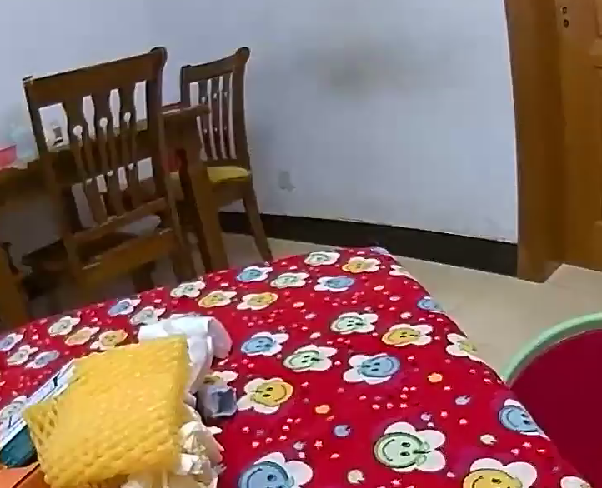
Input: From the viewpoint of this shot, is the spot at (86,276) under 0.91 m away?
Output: no
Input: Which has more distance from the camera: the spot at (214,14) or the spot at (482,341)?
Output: My answer is the spot at (214,14).
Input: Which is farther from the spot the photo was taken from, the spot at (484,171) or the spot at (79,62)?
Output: The spot at (79,62) is deeper.
